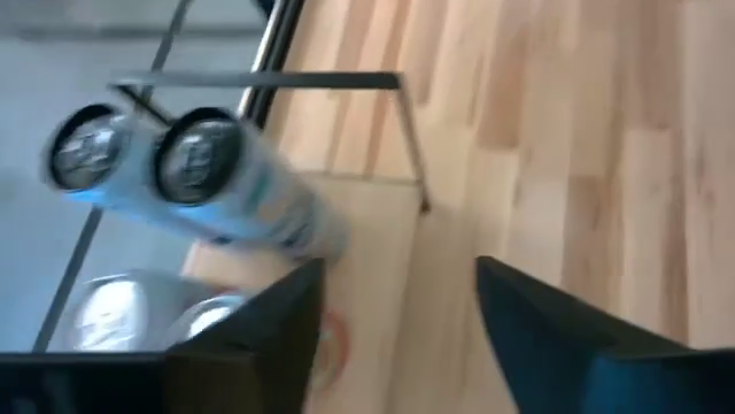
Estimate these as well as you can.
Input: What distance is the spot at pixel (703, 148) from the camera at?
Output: Its depth is about 30.8 centimetres.
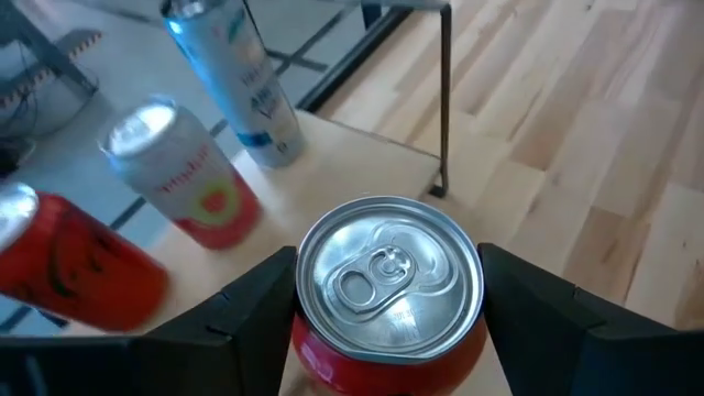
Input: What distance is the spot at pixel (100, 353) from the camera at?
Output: Its depth is about 3.5 centimetres.
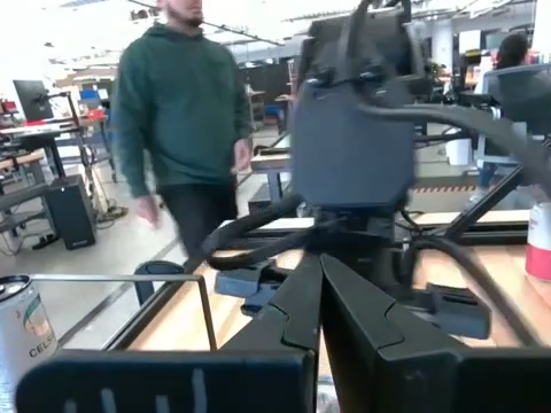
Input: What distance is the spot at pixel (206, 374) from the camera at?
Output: Its depth is about 3.5 centimetres.
